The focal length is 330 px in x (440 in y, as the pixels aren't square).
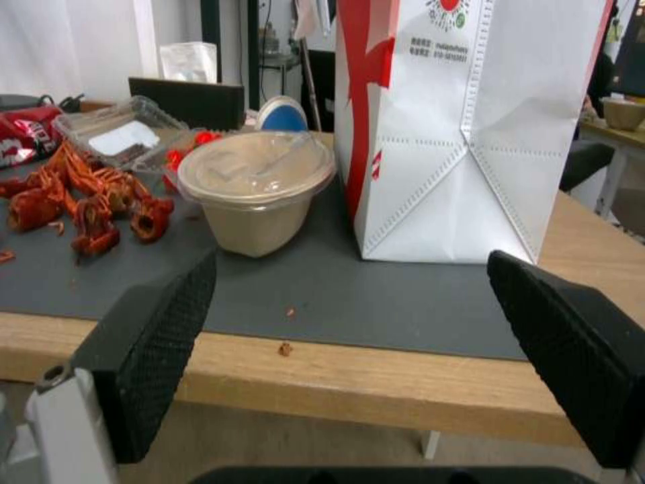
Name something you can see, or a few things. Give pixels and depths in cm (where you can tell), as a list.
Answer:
- clear domed lid [257, 195]
- takeout bag [471, 128]: 31.7 cm

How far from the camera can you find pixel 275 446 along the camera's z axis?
1089 millimetres

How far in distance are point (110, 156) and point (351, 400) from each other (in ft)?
1.378

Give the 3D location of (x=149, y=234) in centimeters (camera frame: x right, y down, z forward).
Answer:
(-18.0, -0.8, 33.5)

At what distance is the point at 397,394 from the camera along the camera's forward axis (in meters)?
0.218

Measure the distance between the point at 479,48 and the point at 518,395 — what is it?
0.737 ft

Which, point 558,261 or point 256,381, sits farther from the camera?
point 558,261

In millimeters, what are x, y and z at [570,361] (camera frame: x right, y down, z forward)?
(63, 22, 82)

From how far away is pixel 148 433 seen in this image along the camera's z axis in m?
0.075

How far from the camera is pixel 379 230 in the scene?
0.335 m

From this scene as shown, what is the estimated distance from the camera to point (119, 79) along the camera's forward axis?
77.5cm

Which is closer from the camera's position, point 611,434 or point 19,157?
point 611,434

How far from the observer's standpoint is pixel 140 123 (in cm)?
54.9

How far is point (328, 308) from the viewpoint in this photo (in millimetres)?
283

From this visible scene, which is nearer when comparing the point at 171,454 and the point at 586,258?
the point at 586,258

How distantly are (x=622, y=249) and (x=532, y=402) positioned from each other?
34.1 centimetres

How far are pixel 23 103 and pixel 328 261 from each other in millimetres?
748

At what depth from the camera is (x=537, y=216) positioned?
0.342 meters
